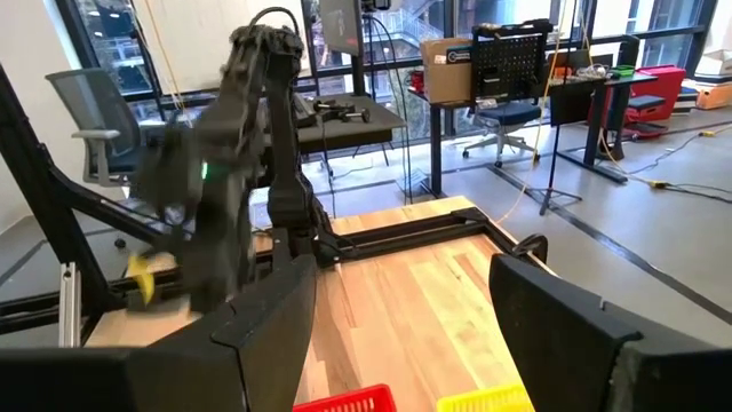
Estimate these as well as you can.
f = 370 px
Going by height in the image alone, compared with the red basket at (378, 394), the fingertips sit higher.
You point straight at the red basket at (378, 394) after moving 0.6 cm left and 27.5 cm down.
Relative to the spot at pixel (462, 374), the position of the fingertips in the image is higher.
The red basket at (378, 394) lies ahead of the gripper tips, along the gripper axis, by 20.6 cm.
